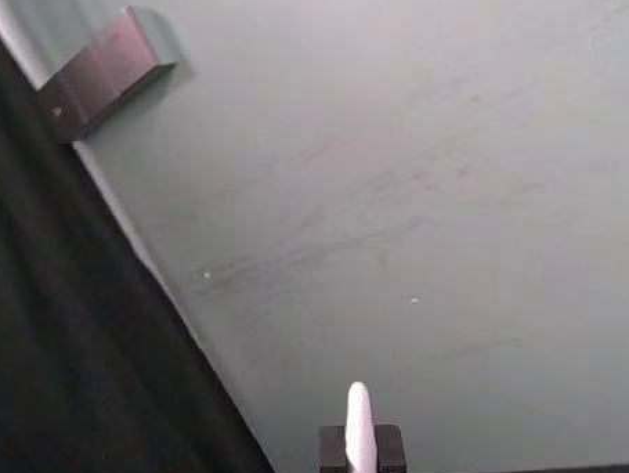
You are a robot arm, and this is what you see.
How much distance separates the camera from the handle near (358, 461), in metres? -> 0.141 m
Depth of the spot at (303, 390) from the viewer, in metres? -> 0.901 m
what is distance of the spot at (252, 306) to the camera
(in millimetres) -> 868 mm
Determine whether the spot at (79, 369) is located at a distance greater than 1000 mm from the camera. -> No
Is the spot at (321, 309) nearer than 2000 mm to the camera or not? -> Yes
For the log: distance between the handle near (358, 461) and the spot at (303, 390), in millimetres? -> 786 mm
